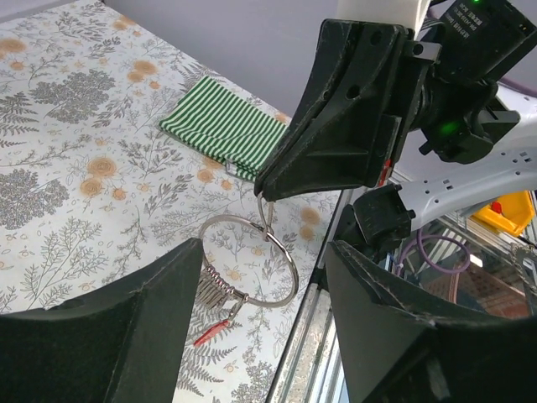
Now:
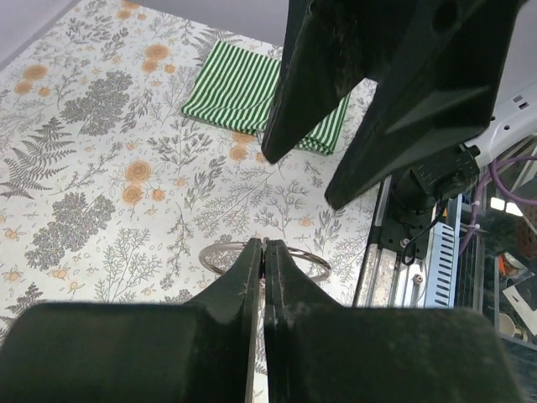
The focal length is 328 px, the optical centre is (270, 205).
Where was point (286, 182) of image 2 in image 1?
[245, 212]
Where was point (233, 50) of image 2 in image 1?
[217, 87]
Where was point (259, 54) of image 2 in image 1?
[240, 98]
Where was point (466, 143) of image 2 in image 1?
[406, 207]
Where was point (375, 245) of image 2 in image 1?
[316, 285]
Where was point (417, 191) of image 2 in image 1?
[359, 242]
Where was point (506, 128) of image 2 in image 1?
[436, 201]
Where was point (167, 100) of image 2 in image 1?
[146, 111]
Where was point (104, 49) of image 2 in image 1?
[92, 48]
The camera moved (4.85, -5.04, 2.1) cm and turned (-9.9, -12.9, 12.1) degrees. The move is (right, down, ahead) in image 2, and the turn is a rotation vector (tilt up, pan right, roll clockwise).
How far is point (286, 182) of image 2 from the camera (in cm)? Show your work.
Same point in image 1: (245, 212)
Lens distortion: small
With the camera's turn undone = (245, 212) rotated by (9.9, 12.9, -12.1) degrees = (315, 152)
Disparity in y = 152 - 182 = -30 px
Pixels from centre = 152 - 205 = -53 px
Depth = (focal length · move down - pixels from centre · move ahead) / disparity = (328 · (-5.04) - (-53) · 2.1) / (-30) = (-1653.12 - (-111.3)) / (-30) = -1541.82 / (-30) = 51.4 cm
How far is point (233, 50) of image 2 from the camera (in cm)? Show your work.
Same point in image 1: (217, 87)
Lens distortion: small
With the camera's turn undone = (217, 87) rotated by (9.9, 12.9, -12.1) degrees = (259, 29)
Disparity in x = 259 - 233 = 26 px
Pixels from centre = 259 - 270 = -11 px
Depth = (focal length · move right - pixels from centre · move ahead) / disparity = (328 · 4.85 - (-11) · 2.1) / 26 = (1590.8 - (-23.1)) / 26 = 1613.9 / 26 = 62.1 cm
